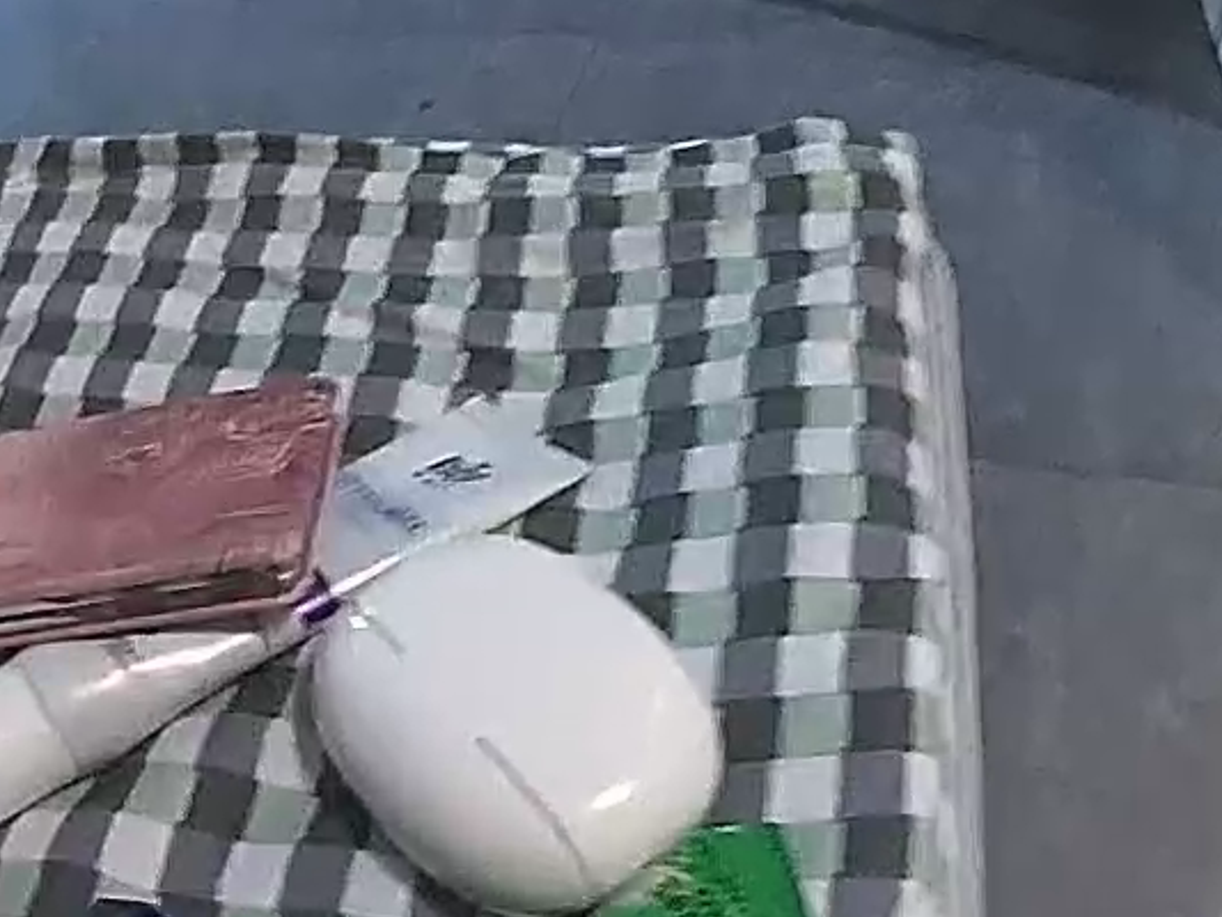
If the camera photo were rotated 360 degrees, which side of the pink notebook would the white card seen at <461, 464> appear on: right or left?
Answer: Right.
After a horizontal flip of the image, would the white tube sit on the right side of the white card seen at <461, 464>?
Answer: Yes.
